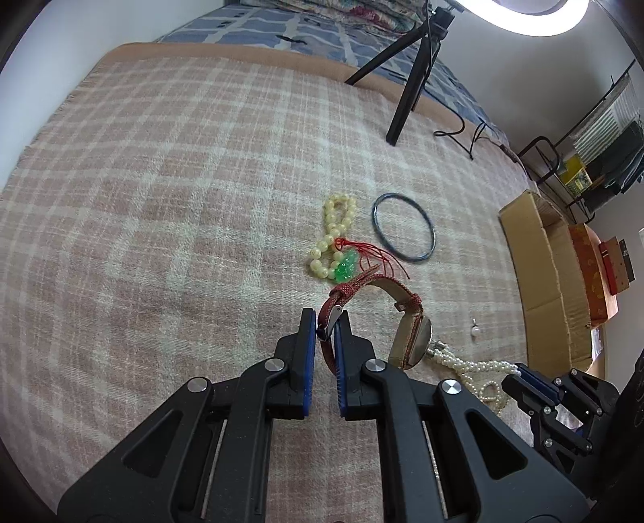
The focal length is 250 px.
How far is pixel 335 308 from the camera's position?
113mm

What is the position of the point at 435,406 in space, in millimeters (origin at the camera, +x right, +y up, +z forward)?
(36, -49, 62)

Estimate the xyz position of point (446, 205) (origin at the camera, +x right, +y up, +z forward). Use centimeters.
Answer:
(14.0, 5.4, 25.2)

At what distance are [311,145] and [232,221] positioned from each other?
0.369 ft

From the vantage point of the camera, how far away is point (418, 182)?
0.25 meters

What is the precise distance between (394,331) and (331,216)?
0.10m

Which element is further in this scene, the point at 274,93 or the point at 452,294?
the point at 274,93

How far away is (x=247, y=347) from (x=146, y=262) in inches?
3.37

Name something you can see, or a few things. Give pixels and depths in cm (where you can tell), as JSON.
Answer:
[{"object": "wristwatch", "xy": [410, 338], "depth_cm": 11.8}, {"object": "plaid blanket", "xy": [161, 201], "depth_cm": 15.1}, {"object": "dark bangle", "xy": [404, 227]}, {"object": "yellow bead bracelet", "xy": [331, 237]}]

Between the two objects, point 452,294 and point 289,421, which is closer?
point 289,421

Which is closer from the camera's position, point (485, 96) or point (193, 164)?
point (193, 164)

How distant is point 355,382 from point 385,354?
9.5 cm

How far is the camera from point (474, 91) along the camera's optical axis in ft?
3.97

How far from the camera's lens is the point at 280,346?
0.09 metres

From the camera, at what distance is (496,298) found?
220 millimetres

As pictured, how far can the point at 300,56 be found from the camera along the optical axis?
314mm

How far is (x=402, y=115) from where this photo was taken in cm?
26.1

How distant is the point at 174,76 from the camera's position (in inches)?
8.36
